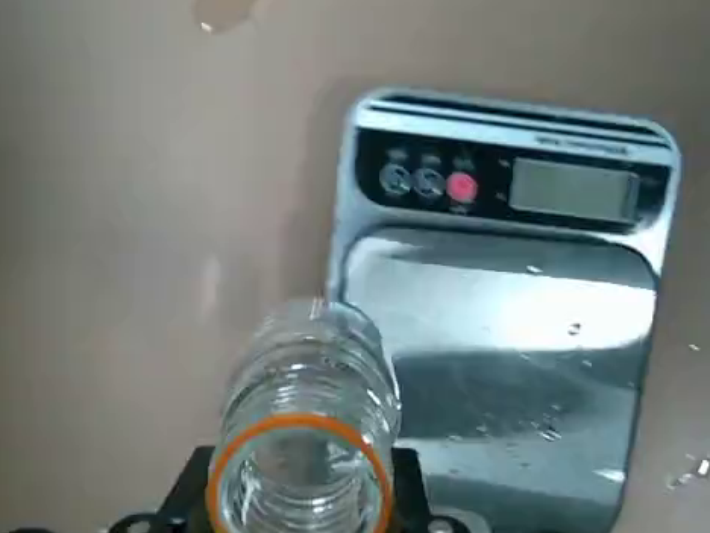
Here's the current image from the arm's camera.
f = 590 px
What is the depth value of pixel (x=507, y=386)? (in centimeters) 27.4 cm
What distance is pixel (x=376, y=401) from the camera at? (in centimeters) 13.8 cm
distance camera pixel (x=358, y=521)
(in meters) 0.125 m
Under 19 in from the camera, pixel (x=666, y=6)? yes
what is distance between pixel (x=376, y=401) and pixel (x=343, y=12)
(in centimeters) 19.7 cm
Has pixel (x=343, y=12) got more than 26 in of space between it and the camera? no
